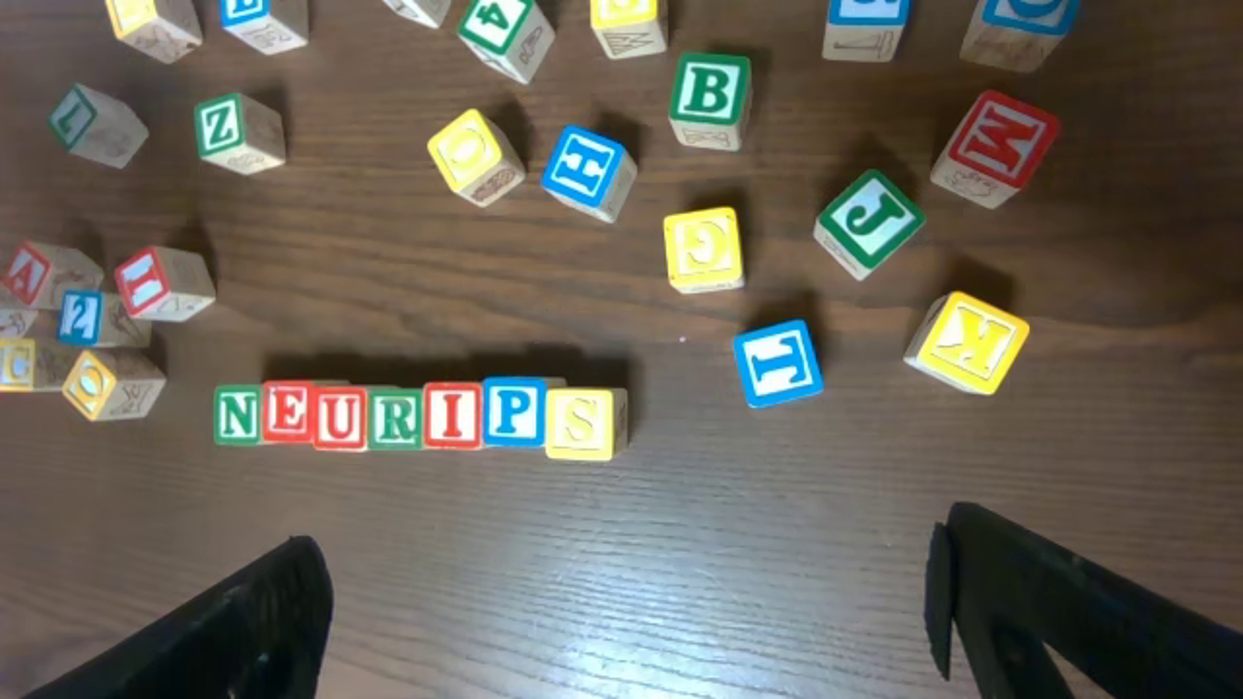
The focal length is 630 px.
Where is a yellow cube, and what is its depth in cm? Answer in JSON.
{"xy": [968, 340], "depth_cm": 23.5}
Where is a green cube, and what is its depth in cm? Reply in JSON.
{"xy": [869, 222], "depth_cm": 24.6}
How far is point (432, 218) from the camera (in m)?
0.328
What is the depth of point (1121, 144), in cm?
25.2
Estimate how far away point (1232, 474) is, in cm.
23.8
